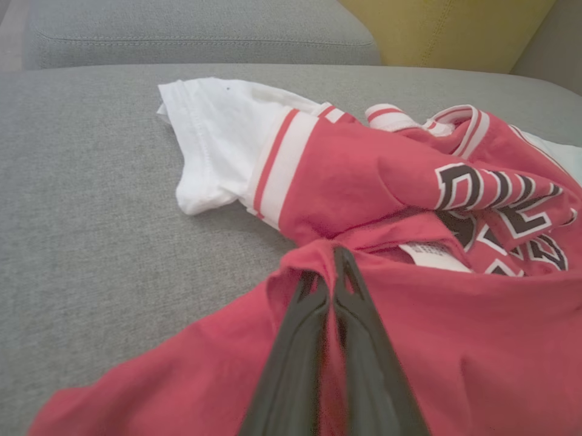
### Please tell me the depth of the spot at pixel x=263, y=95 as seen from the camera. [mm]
Roughly 177 mm from the viewpoint.

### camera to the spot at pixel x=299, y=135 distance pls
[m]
I'd estimate 0.138 m.

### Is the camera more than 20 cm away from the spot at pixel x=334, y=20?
Yes.

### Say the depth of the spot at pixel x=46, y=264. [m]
The camera is 0.139 m from the spot at pixel x=46, y=264.

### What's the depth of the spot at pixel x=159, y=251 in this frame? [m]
Looks like 0.148 m.

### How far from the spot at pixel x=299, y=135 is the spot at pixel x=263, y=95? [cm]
5.5 cm or so.

